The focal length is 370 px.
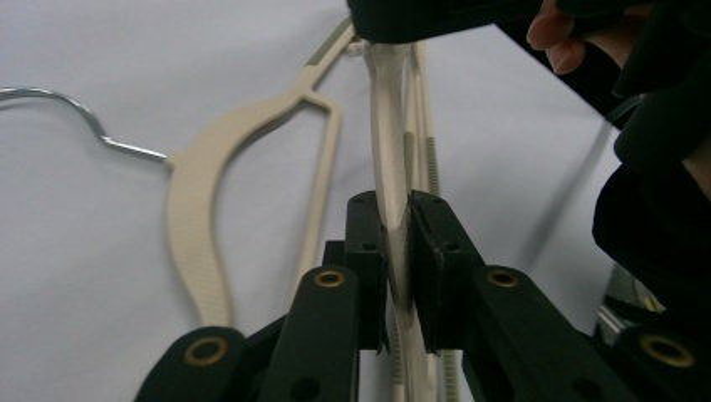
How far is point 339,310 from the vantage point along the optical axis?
62 millimetres

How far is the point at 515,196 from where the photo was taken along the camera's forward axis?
0.26 metres

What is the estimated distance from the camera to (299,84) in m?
0.23

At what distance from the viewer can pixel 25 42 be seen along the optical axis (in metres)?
0.17

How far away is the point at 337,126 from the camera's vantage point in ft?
0.73

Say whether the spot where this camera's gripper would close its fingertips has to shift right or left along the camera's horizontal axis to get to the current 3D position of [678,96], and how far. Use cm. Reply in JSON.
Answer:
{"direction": "right", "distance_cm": 10.6}

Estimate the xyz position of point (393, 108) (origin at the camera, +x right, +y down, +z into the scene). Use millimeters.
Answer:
(9, -23, 89)

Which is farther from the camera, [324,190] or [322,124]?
[322,124]

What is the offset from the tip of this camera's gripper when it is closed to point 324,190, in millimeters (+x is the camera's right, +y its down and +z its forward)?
(-26, -13, 83)

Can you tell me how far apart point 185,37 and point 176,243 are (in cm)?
13.5

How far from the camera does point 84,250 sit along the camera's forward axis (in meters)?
0.14

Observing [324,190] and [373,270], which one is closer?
[373,270]

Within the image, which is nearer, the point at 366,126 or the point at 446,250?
the point at 446,250

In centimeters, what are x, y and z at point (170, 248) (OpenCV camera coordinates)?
(-7.8, 2.0, 15.2)

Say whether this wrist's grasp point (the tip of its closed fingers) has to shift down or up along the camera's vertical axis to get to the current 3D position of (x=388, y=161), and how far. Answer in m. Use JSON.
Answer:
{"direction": "up", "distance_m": 0.017}

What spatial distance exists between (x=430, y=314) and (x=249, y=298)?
9.7 cm

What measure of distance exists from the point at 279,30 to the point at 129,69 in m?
0.10

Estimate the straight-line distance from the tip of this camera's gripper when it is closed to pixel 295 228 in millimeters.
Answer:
77

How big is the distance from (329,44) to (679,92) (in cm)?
20.2

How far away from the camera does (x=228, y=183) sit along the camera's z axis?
0.18 meters

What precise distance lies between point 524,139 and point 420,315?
10.22 inches

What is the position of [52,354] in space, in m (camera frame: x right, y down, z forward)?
(-0.101, 0.051, 0.121)

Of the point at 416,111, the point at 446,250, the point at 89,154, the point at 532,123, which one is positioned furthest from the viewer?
the point at 532,123

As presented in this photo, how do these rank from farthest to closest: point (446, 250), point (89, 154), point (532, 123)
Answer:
point (532, 123) > point (89, 154) > point (446, 250)

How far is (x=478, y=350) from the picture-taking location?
7.1 centimetres

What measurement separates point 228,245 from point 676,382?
151 millimetres

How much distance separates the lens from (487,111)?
0.990ft
